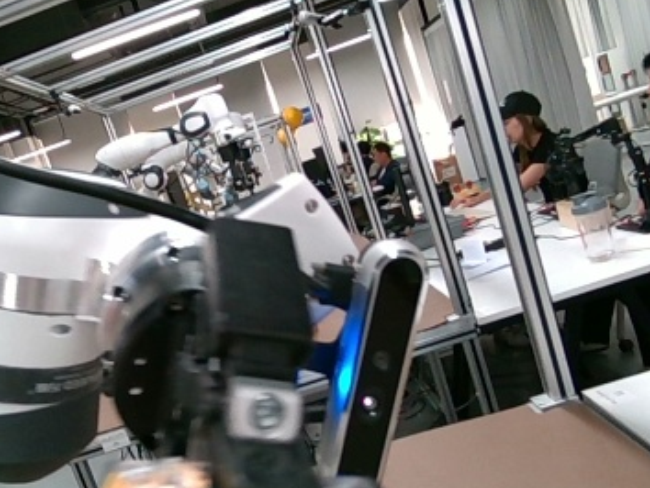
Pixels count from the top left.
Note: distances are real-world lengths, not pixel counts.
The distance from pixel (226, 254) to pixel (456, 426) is 1094 millimetres.
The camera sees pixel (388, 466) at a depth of 1176 millimetres.
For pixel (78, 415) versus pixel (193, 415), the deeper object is pixel (78, 415).
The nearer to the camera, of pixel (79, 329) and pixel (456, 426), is pixel (79, 329).
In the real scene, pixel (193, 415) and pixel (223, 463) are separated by 58 millimetres, point to point.
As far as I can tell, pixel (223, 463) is 190 millimetres from the camera.
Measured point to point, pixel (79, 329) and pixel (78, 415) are 51 millimetres apart.
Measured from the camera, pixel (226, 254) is 245 millimetres away.
